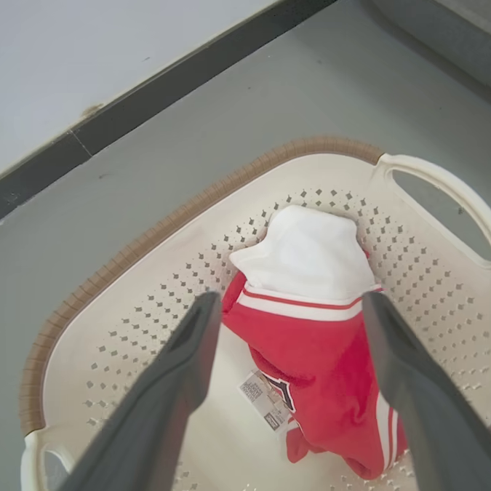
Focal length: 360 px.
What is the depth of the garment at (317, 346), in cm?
26.5
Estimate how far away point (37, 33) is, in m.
0.317
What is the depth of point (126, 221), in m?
0.417
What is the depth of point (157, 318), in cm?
29.2
